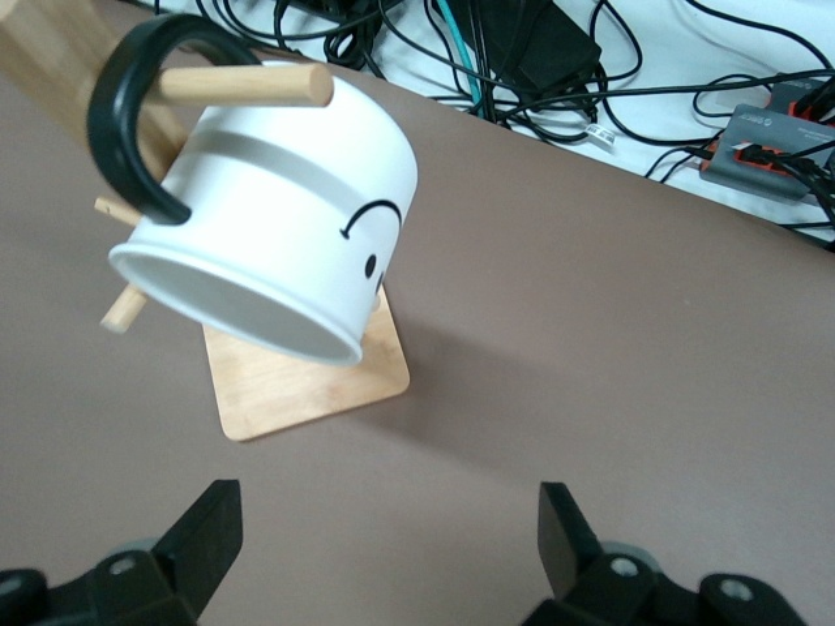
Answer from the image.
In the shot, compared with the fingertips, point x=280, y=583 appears lower.
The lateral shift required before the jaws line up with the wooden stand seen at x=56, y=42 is 9 cm left.
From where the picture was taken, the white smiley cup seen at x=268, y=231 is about 15 cm away.
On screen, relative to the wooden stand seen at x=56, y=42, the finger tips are lower.
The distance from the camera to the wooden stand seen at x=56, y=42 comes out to 13 cm.
